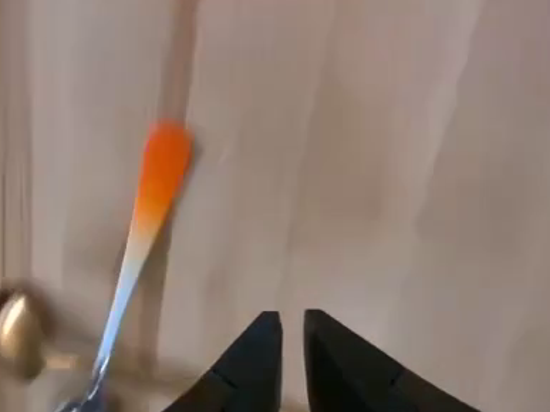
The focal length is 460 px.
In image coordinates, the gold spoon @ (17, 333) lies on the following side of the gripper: left.
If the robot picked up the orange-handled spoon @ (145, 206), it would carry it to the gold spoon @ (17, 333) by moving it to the left in the frame.
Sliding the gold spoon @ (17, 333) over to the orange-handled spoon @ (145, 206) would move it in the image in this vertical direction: up.
